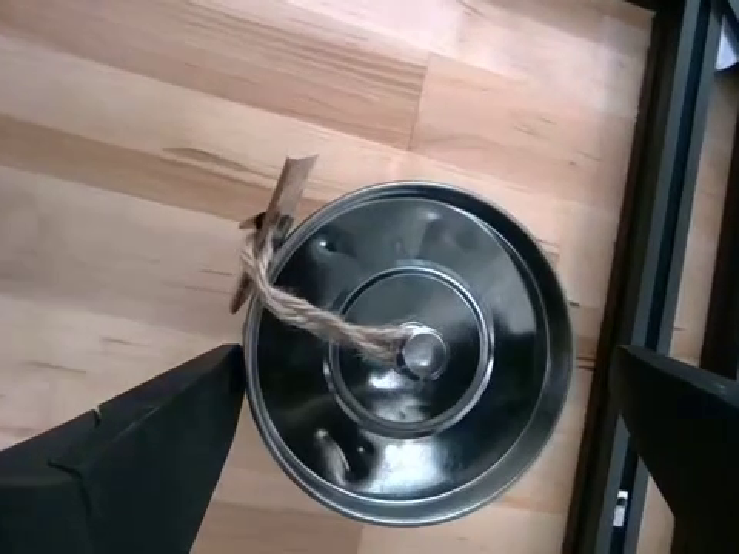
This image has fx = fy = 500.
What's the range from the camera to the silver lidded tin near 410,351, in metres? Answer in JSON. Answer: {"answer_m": 0.117}
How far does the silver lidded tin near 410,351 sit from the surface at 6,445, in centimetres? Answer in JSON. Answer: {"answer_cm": 15.1}
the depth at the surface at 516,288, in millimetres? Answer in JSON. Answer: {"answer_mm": 126}
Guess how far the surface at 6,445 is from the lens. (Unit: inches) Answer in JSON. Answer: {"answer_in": 6.9}
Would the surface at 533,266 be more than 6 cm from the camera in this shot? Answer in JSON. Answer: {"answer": true}
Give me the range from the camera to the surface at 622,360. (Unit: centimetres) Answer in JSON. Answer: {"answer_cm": 10.1}
